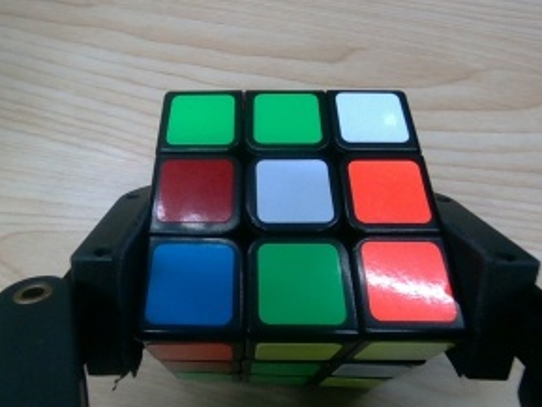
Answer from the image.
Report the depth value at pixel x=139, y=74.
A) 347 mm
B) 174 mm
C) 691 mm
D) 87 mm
B
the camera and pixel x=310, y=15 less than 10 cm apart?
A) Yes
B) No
B
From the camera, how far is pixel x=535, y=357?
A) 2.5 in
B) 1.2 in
A
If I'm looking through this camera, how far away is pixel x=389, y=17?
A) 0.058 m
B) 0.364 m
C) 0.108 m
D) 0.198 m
D
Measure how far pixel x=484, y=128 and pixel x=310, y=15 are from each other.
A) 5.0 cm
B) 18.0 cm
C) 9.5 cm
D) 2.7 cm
C
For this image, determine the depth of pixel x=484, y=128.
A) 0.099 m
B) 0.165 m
B
